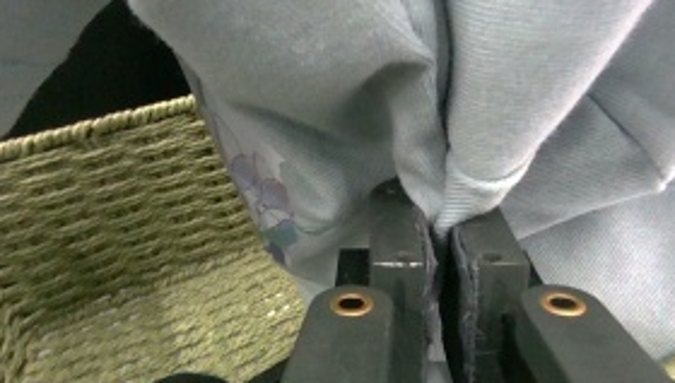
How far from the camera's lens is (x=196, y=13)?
71mm

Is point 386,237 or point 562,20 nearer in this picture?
point 562,20

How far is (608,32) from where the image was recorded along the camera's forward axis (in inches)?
2.41

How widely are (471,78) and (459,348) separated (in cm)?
4.2

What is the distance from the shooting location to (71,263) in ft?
1.034

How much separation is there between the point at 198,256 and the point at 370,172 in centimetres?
26.4

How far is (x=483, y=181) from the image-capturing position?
0.083 m

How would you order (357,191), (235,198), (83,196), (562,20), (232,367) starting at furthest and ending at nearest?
1. (235,198)
2. (83,196)
3. (232,367)
4. (357,191)
5. (562,20)

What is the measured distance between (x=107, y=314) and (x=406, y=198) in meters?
0.281

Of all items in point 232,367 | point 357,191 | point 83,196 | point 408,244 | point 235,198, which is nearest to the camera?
point 408,244

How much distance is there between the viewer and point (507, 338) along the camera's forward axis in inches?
2.98

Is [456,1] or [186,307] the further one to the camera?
[186,307]

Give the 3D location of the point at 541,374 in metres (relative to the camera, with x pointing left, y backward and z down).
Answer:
(-0.024, -0.061, 0.022)

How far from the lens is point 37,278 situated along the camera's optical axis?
0.311 m

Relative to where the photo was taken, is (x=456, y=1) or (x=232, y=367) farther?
(x=232, y=367)

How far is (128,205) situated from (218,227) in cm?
5.3

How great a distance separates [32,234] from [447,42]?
0.293 meters

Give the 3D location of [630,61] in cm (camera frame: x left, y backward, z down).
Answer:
(-5.9, -10.1, -2.6)

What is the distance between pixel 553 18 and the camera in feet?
0.195

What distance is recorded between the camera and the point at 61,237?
0.306 meters

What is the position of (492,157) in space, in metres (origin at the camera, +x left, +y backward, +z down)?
(-0.024, -0.078, -0.005)

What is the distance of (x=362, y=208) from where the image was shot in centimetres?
10.5
